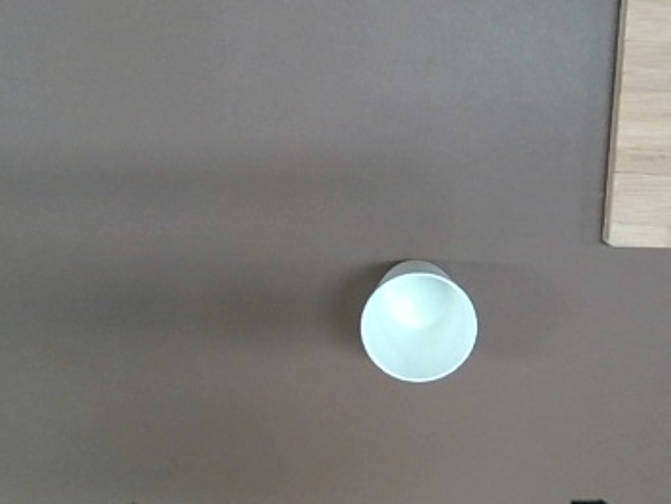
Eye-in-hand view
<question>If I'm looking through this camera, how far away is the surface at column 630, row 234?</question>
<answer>53.3cm, roughly.</answer>
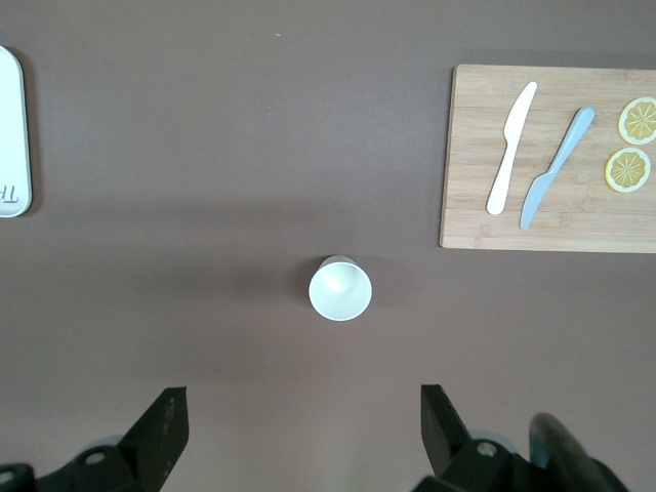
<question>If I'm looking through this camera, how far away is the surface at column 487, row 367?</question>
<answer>60.2cm, roughly.</answer>
